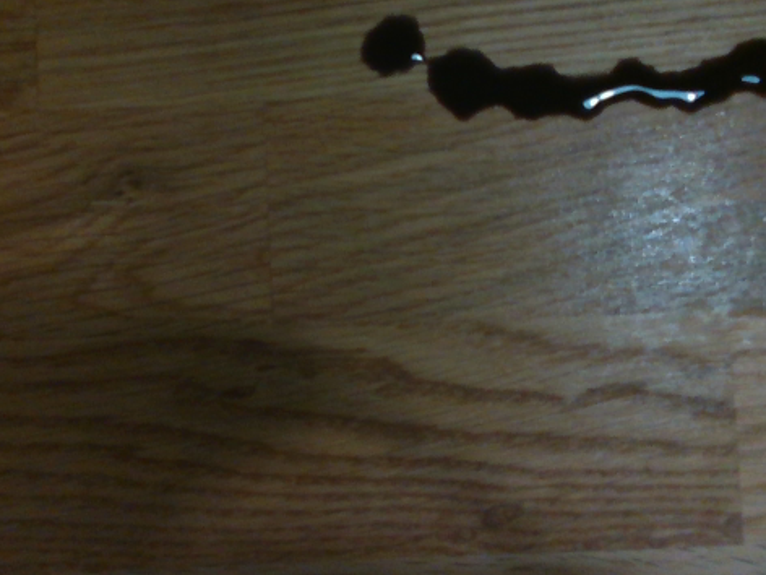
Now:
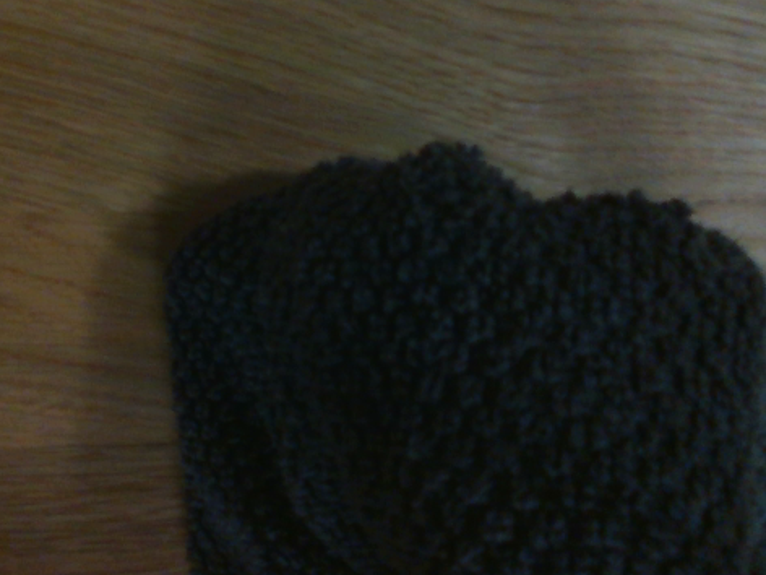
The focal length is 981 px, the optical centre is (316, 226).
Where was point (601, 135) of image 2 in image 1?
out of view
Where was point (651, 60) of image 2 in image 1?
out of view
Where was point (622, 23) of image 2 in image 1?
out of view
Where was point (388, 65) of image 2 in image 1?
out of view
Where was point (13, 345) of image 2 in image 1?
out of view
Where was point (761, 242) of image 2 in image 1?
out of view
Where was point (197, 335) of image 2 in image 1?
out of view
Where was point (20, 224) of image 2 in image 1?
out of view
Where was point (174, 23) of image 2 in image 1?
out of view
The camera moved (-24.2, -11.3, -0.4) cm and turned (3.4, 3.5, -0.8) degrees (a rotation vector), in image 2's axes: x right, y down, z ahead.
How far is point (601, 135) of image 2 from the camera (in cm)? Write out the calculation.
Same point in image 1: out of view, so can't triangulate
Estimated depth ≈ 22.8 cm
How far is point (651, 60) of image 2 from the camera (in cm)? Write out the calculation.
Same point in image 1: out of view, so can't triangulate
Estimated depth ≈ 23.1 cm
